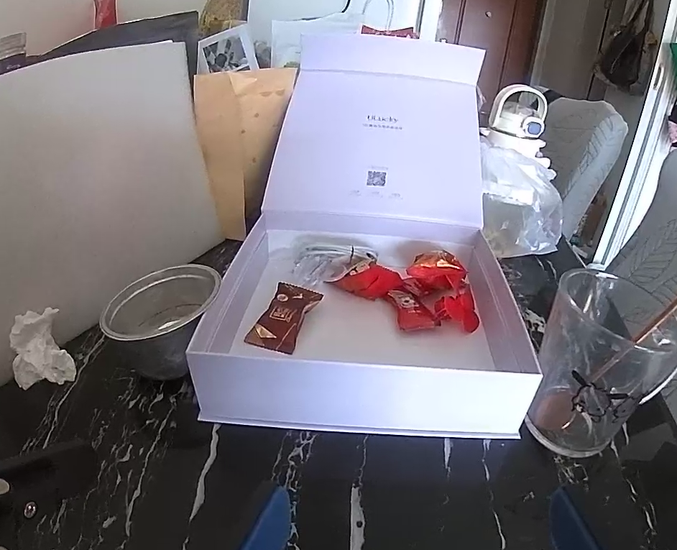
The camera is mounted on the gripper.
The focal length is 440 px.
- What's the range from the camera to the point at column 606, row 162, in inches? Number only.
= 24.7
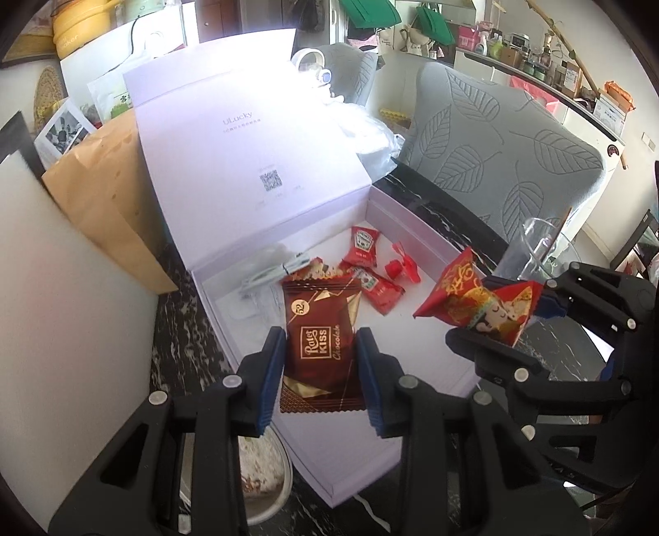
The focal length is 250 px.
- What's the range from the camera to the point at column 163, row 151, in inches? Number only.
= 8.2
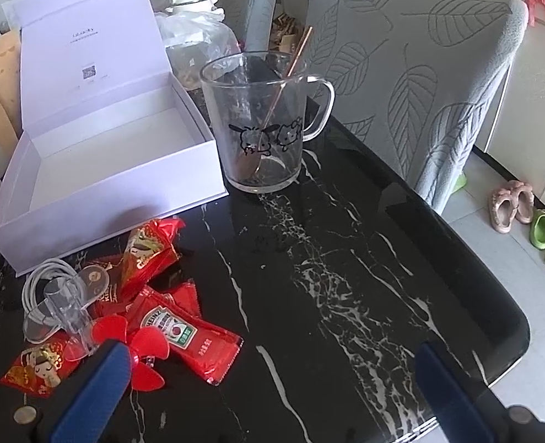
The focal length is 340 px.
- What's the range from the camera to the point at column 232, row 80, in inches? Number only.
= 11.0
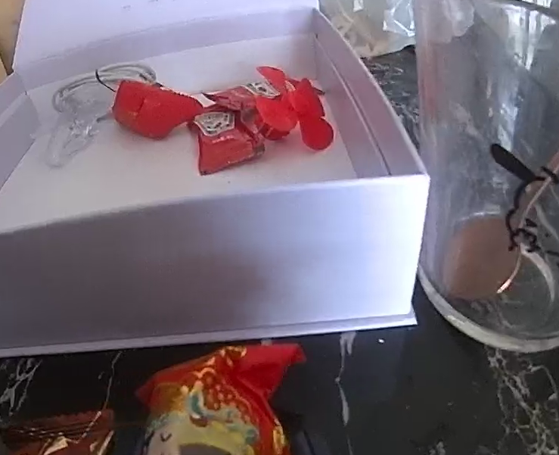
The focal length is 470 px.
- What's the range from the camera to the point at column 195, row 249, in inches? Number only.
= 5.2
